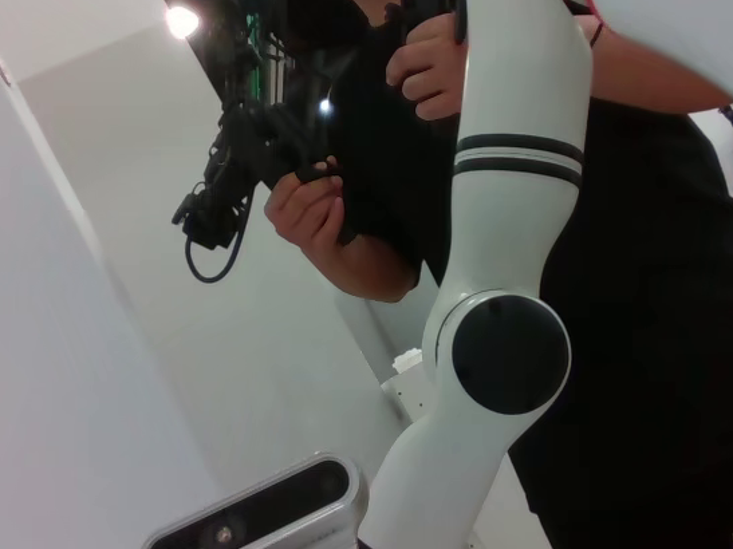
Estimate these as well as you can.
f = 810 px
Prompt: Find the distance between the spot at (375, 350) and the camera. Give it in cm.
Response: 346.5

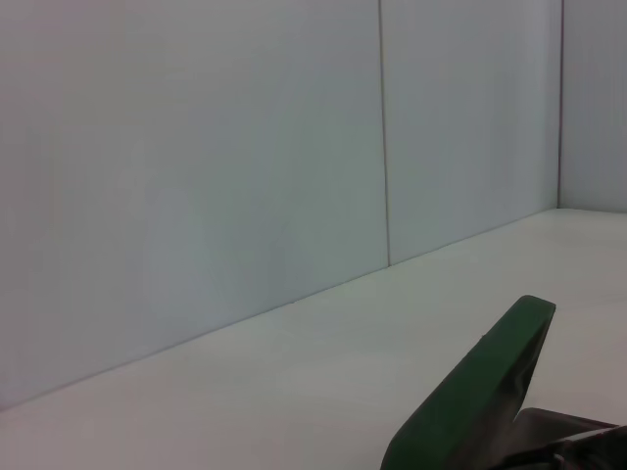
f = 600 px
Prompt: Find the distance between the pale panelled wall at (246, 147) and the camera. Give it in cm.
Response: 48.5

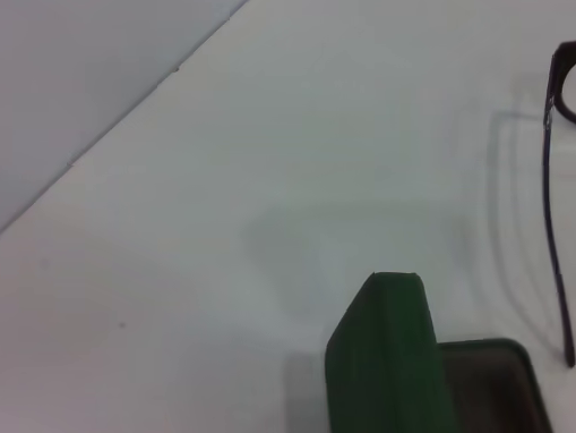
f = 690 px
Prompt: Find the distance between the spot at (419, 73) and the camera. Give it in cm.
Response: 37.1

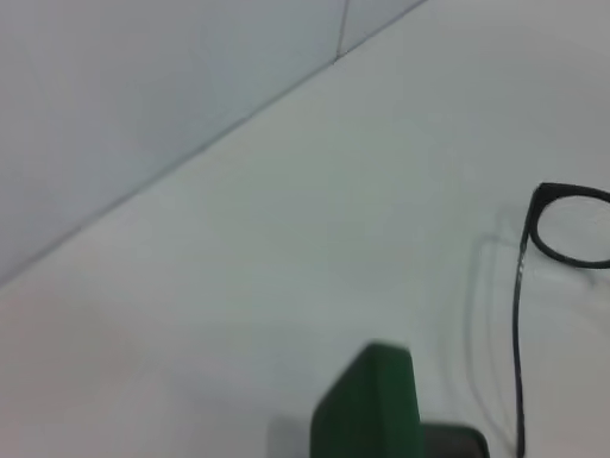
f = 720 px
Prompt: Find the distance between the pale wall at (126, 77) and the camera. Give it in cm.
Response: 34.8

